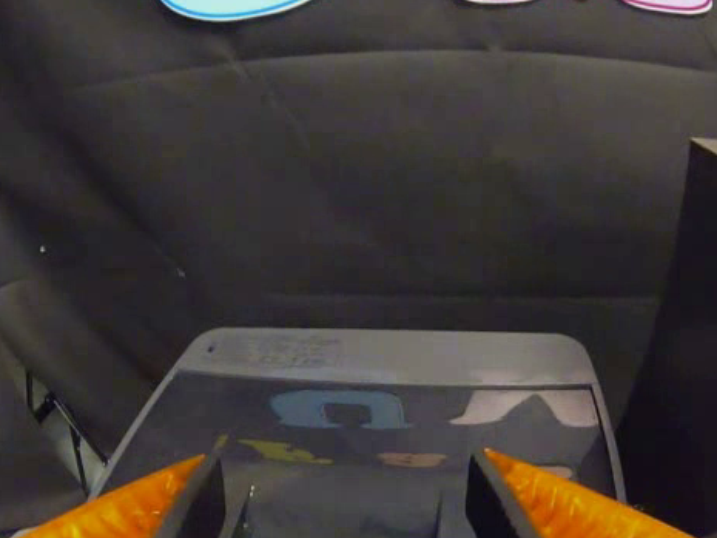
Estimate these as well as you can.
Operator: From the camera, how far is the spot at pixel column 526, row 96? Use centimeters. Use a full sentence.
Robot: Looking through the camera, the spot at pixel column 526, row 96 is about 56 cm away.
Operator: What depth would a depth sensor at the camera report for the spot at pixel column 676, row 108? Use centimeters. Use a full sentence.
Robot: The camera sees the spot at pixel column 676, row 108 at a depth of 53 cm.
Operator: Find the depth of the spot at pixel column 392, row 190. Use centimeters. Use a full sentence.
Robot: In this image, the depth of the spot at pixel column 392, row 190 is roughly 64 cm.
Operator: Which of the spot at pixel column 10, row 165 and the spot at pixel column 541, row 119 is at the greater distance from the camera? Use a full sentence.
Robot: Given the spot at pixel column 10, row 165 and the spot at pixel column 541, row 119, the farther one from the lens is the spot at pixel column 10, row 165.
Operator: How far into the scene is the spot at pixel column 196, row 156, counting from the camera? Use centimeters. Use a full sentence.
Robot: Judging by eye, the spot at pixel column 196, row 156 is 65 cm from the camera.
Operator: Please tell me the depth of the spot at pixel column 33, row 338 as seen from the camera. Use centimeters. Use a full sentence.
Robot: From the viewpoint of this photo, the spot at pixel column 33, row 338 is 85 cm away.
